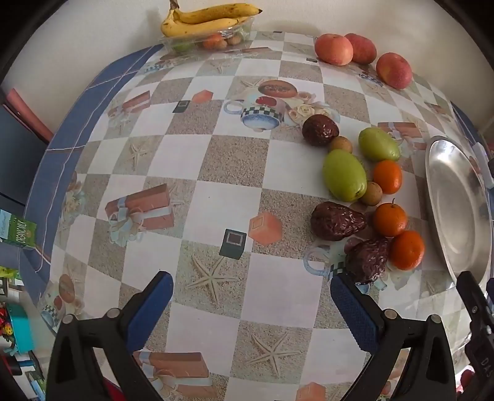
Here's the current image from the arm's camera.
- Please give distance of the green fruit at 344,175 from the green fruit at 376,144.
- 6.5cm
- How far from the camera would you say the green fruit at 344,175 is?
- 14.6cm
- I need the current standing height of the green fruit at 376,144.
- 3.3cm
